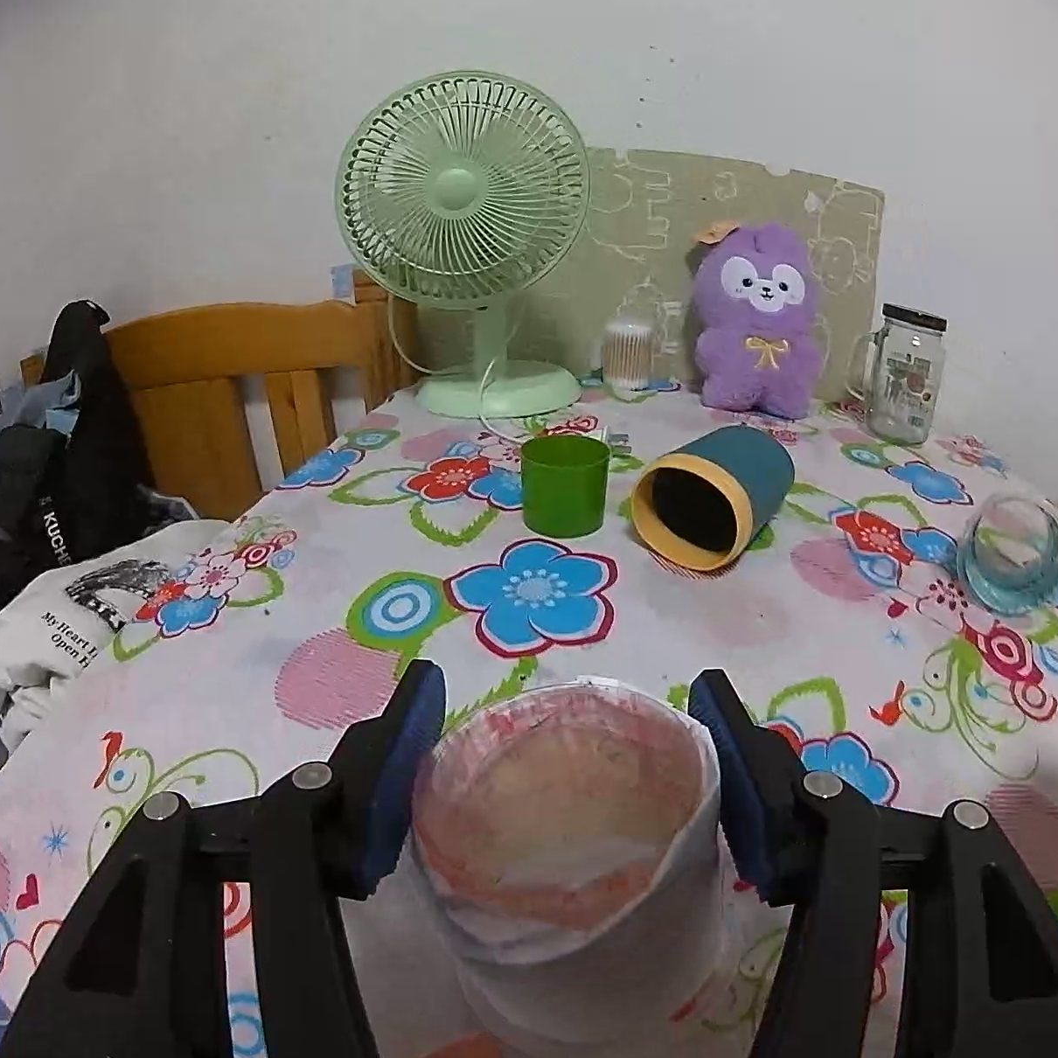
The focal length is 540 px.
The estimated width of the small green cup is 5 cm.
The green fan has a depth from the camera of 35 cm.
